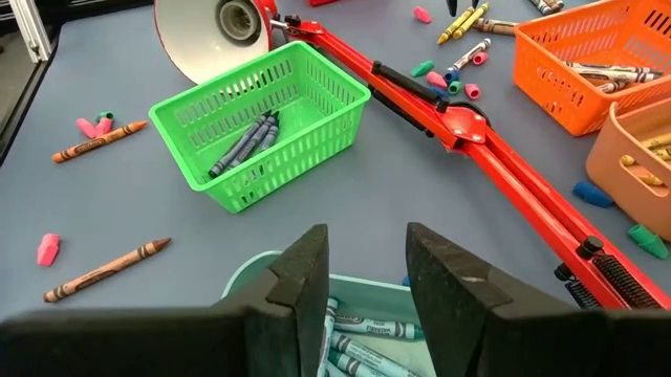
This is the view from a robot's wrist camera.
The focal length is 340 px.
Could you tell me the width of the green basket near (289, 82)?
about 15.0 centimeters
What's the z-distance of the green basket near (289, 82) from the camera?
about 33.8 centimeters
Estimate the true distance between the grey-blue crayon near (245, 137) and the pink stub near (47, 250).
about 17.9 centimeters
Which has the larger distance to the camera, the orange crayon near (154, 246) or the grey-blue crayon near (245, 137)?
the grey-blue crayon
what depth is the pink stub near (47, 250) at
about 26.3 centimeters
